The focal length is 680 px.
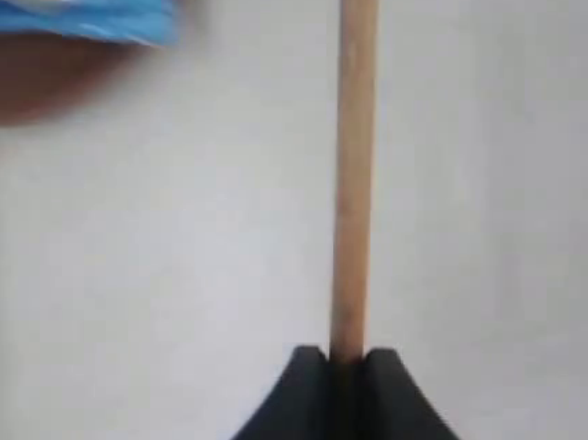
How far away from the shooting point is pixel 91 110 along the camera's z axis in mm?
241

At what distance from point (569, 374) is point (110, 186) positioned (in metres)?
0.167

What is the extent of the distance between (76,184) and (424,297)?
0.417ft

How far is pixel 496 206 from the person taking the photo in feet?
0.713

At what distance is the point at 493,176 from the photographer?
21.7 cm

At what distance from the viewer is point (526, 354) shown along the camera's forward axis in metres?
0.218

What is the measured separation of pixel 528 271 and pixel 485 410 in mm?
48

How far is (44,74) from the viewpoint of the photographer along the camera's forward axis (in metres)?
0.235

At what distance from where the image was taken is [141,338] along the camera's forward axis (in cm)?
24.3

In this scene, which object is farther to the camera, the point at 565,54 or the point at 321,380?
the point at 565,54

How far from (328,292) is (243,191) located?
4.5 cm

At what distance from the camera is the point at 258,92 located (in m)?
0.229

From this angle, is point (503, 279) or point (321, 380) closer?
point (321, 380)

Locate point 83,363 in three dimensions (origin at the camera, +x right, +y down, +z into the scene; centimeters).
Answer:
(-7.5, 5.1, 24.7)

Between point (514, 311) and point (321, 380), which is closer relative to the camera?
point (321, 380)

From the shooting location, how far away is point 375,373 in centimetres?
10.3

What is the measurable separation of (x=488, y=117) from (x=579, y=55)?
33 mm

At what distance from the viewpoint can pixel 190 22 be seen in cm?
23.1

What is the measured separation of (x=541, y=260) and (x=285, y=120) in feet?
0.314

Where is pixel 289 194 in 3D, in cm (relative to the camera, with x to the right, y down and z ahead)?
(-0.1, -0.9, 23.0)

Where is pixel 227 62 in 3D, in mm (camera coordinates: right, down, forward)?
(-22, -53, 230)
